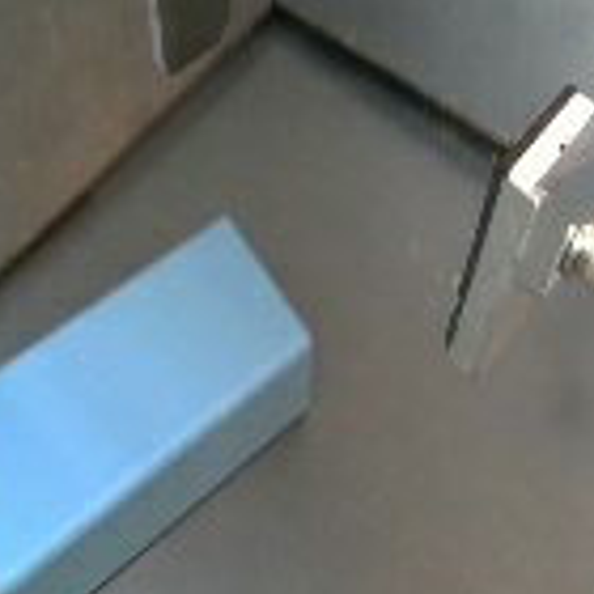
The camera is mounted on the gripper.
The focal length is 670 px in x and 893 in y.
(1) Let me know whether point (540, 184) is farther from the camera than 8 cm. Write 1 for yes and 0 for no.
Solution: 1
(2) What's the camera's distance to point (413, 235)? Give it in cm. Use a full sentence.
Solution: Seen from the camera, point (413, 235) lies at a depth of 26.4 cm.
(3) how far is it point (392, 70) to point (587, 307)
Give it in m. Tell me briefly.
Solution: Point (392, 70) and point (587, 307) are 0.114 m apart.
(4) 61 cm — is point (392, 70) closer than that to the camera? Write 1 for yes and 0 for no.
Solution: 1
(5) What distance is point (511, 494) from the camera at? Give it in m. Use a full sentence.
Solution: In this image, the depth of point (511, 494) is roughly 0.213 m.
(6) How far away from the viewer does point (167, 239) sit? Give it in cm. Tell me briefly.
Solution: In camera coordinates, point (167, 239) has a depth of 25.7 cm.
